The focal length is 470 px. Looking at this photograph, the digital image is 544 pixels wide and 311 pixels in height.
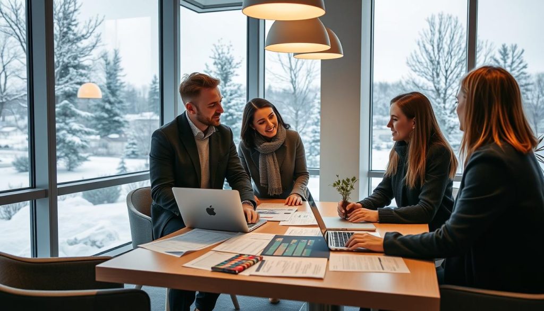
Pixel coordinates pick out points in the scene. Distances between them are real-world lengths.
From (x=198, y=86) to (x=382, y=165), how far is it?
279cm

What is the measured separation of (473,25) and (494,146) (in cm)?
340

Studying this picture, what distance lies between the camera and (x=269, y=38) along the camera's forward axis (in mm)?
2480

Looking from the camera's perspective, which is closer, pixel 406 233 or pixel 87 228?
pixel 406 233

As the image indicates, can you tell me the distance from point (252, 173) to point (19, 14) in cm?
191

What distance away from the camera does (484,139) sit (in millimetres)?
1579

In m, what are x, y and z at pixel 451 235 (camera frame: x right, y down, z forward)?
(0.60, 0.26, 1.56)

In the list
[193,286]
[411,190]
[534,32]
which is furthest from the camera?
[534,32]

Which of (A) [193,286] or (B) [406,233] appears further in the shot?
(B) [406,233]

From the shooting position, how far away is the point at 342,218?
92.4 inches

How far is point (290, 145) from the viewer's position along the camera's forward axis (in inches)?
131

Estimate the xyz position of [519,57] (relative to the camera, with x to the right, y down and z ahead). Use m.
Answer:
(2.32, -0.92, 4.42)

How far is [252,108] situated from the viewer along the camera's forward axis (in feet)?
10.6

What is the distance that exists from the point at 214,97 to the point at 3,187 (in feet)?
5.30

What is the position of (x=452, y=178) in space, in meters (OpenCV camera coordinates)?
(0.91, 0.11, 2.37)

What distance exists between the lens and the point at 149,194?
10.1 feet

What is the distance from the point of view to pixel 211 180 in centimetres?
277

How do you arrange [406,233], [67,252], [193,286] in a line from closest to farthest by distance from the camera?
[193,286] < [406,233] < [67,252]

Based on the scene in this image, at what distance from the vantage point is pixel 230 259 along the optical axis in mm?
1625

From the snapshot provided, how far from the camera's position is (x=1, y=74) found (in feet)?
10.2

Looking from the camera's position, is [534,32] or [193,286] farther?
[534,32]

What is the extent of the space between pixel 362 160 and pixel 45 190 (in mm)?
2837

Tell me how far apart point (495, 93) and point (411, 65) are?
3.31m
